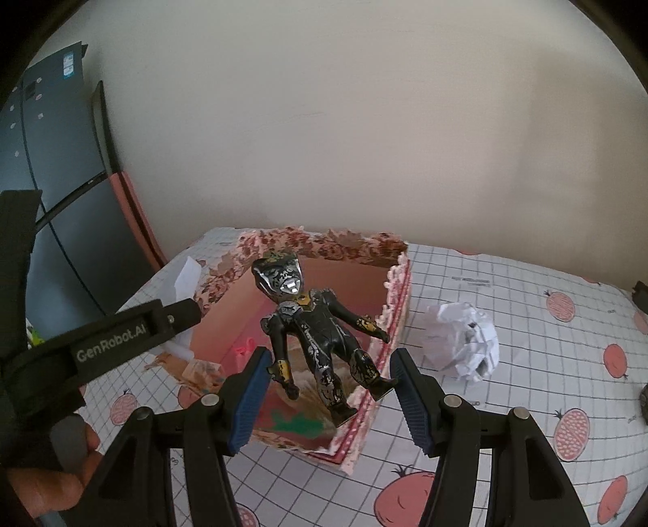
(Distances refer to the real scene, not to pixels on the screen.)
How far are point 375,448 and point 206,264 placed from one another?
529mm

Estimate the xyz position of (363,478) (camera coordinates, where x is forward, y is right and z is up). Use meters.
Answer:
(0.187, 0.035, -0.187)

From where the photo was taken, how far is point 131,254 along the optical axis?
118.6 centimetres

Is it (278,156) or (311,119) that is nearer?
(311,119)

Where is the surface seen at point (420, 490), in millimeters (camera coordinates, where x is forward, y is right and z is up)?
(165, 88, -194)

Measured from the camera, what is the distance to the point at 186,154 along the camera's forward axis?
26.82 inches

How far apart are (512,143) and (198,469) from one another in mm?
538

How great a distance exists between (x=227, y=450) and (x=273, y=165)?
2.078 feet

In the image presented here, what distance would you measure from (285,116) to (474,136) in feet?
1.319

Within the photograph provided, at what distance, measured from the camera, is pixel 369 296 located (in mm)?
346

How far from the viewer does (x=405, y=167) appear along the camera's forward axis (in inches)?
17.37

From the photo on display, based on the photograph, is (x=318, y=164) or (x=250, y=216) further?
(x=250, y=216)

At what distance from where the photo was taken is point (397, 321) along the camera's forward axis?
241 millimetres

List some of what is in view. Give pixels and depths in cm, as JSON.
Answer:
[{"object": "checked tablecloth", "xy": [527, 292], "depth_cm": 32.0}]

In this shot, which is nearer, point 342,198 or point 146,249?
point 342,198

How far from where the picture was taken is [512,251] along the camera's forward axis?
0.426 metres

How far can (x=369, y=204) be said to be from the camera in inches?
20.94

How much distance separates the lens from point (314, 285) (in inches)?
14.91
